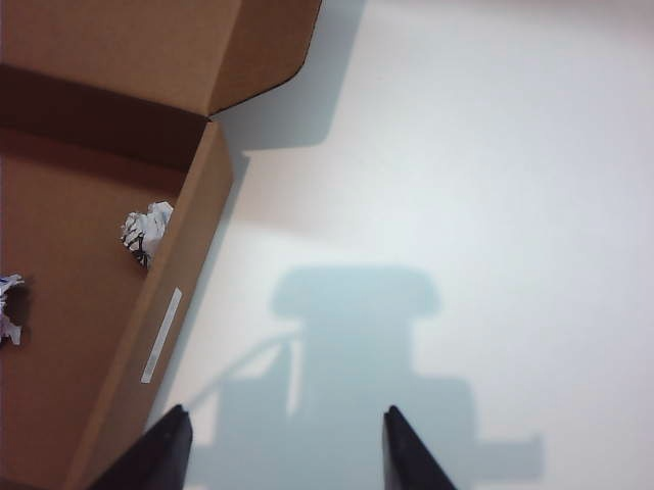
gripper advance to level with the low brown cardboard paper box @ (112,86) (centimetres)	15.9
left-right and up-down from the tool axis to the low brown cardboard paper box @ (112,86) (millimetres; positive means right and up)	-96, 31
